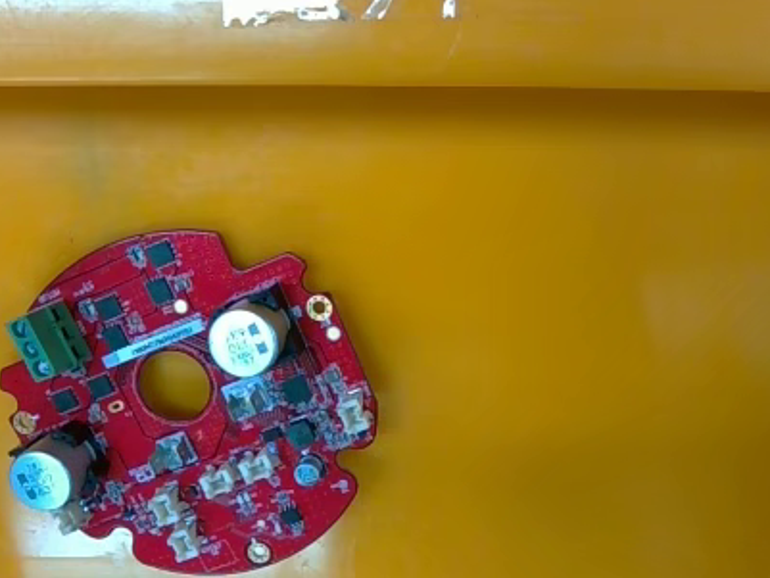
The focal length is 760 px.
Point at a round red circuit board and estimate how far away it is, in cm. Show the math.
Position in the image: (189, 400)
Edges: (117, 242), (253, 568)
Size in the image = √((253 − 117)² + (568 − 242)²) = 353 px
Actual size ≈ 9.1 cm
Distance = focal length × actual size / size in the image = 760 × 9.1 / 353 = 19.6 cm
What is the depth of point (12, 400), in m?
0.20
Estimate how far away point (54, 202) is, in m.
0.18
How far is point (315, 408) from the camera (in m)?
0.19
